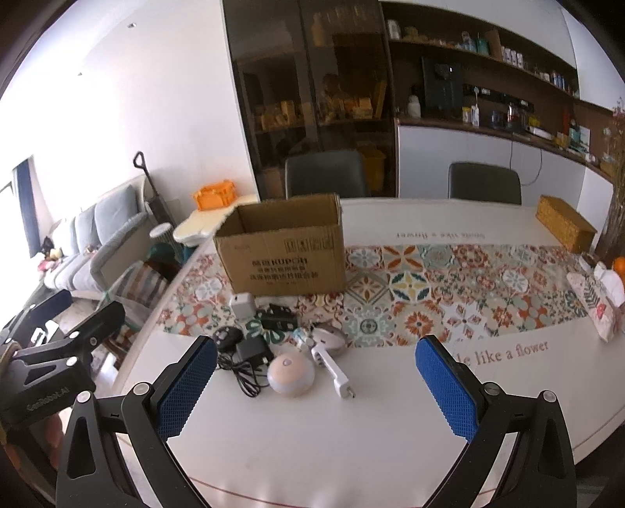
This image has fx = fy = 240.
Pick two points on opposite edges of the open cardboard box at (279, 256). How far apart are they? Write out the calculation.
Physical size ≈ 20.9 cm
Edge pixels: (275, 199), (283, 296)
Size in pixels = √((283 − 275)² + (296 − 199)²) = 97 px
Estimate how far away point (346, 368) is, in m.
0.351
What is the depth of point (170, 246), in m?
0.670
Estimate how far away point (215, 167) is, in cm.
169.6
